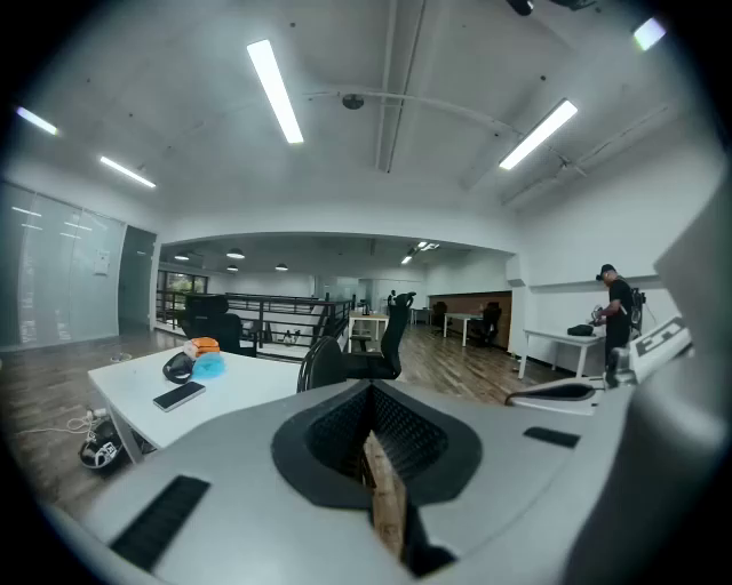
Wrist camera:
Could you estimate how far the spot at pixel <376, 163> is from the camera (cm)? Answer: 273.8 cm
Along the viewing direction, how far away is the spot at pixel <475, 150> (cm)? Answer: 214.0 cm
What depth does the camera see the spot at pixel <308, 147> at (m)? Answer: 2.530 m
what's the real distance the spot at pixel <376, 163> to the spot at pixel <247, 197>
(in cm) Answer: 268.8 cm
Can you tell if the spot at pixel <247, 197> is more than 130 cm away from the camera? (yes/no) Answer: Yes
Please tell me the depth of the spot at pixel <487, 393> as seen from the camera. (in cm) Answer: 174.5 cm
